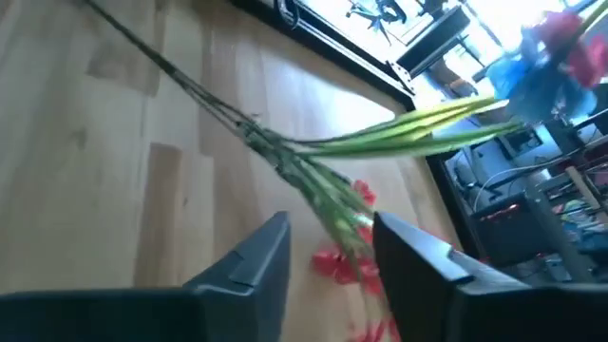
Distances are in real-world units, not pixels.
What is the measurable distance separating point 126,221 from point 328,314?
0.15 metres

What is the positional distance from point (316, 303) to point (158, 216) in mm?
127

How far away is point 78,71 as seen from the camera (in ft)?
0.64

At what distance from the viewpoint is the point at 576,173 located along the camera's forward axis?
8.098 feet

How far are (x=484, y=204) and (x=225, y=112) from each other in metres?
3.23

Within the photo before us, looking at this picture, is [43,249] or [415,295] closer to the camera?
[415,295]

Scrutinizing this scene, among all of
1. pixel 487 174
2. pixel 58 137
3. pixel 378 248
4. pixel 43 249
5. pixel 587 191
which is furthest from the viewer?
pixel 487 174

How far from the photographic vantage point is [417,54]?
2.23 meters

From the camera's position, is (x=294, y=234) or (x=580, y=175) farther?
(x=580, y=175)

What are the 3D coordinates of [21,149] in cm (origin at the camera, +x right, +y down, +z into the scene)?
(-14.7, -1.1, 15.6)

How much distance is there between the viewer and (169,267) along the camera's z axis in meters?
0.17

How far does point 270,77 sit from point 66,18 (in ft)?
0.57

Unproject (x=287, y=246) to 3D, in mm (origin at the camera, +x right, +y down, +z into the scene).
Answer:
(-7, 22, 88)

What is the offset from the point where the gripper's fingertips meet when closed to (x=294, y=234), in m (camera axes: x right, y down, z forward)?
(-0.023, 0.032, 0.136)

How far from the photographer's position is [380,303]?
27.1 cm

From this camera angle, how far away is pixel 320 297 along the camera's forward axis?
0.759 feet

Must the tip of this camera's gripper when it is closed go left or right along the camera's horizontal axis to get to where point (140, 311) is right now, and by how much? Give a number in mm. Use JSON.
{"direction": "left", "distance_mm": 30}

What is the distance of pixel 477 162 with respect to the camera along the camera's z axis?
332.8 centimetres

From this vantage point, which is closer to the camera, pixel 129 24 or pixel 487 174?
pixel 129 24

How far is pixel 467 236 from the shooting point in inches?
17.09

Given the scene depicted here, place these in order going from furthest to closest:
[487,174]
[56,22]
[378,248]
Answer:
[487,174]
[56,22]
[378,248]

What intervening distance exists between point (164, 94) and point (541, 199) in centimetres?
305.4

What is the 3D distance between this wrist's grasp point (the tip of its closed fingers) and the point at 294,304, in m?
0.13

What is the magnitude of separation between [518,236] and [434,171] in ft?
8.21

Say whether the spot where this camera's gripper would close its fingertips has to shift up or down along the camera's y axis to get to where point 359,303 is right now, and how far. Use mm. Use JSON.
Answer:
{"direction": "down", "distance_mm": 91}

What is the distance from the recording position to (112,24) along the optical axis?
0.760 feet

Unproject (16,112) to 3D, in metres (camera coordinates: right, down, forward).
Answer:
(-0.156, -0.031, 0.162)
